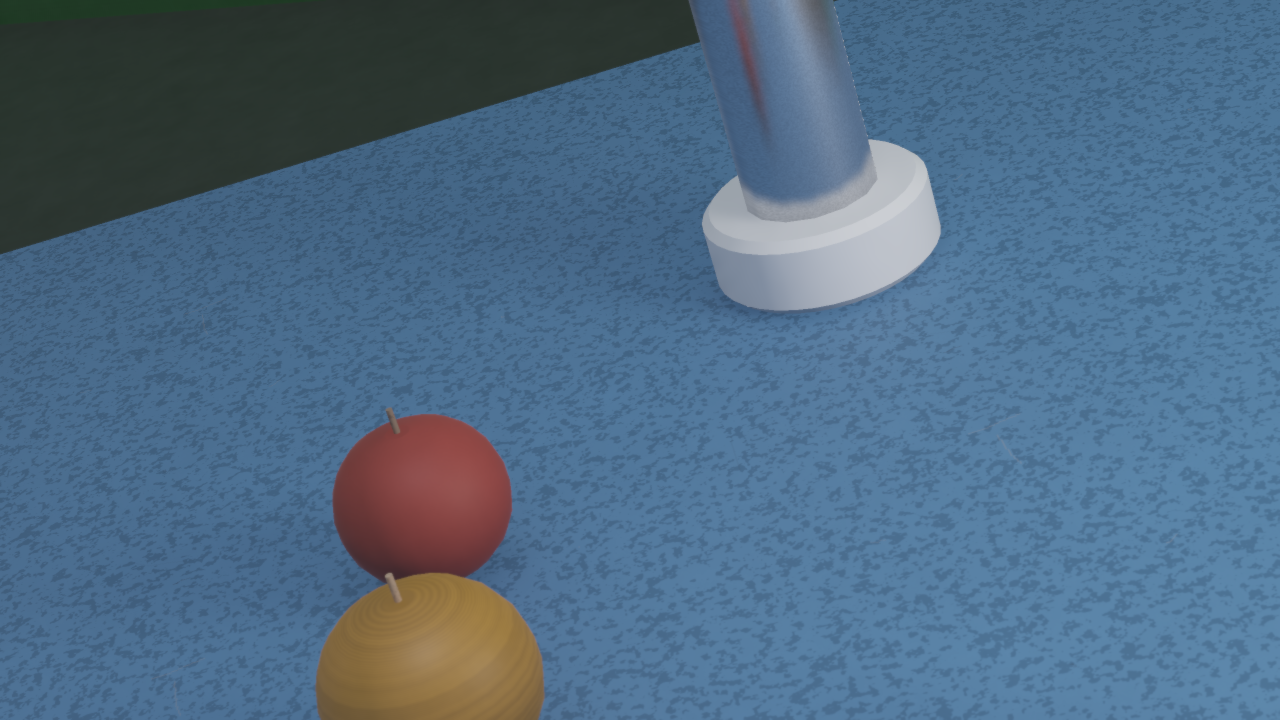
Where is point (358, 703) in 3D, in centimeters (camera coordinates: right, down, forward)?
(-9.0, 11.0, 83.3)

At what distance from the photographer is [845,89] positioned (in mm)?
1080

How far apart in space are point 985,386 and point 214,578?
31.4 cm

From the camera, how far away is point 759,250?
1085 mm

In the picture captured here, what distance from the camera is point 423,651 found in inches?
32.68

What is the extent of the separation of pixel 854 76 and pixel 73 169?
7.236 feet

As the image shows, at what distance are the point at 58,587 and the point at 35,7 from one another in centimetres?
300.6

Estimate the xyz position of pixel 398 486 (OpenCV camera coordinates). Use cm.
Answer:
(-8.8, 4.6, 94.9)

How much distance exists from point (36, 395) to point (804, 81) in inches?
16.28

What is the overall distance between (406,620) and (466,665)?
25mm

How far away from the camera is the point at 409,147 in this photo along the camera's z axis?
54.29 inches

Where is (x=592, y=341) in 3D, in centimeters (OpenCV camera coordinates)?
(-2.1, -0.8, 112.7)

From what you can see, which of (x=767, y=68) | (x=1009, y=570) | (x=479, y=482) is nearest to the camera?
(x=1009, y=570)

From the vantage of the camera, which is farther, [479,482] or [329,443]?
[329,443]

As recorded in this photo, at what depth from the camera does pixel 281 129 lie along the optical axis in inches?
128.40

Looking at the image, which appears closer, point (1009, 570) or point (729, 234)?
point (1009, 570)

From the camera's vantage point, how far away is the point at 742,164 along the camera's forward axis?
3.595 ft

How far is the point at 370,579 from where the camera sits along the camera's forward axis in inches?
39.50

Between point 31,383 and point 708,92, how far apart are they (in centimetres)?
36.9

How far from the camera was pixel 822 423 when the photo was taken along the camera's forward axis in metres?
1.013

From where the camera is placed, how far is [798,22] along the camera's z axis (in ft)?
3.457

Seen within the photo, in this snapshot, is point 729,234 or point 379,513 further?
point 729,234

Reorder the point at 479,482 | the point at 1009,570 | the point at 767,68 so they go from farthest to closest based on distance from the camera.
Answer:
1. the point at 767,68
2. the point at 479,482
3. the point at 1009,570
